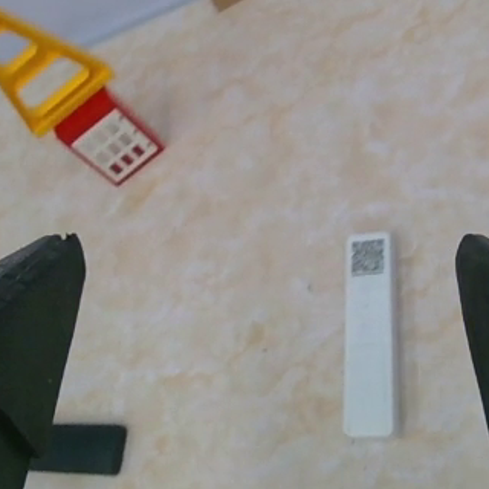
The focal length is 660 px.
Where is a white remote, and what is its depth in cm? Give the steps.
Pixel: (372, 301)
Opposite edges: (370, 234), (370, 436)
Apparent size = 436 - 234 = 202 px
Actual size ≈ 14.5 cm
Distance from the camera = focal length × actual size / apparent size = 660 × 14.5 / 202 = 47.4 cm
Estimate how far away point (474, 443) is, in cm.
42.8
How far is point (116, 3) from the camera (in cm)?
82.2
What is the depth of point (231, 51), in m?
0.722
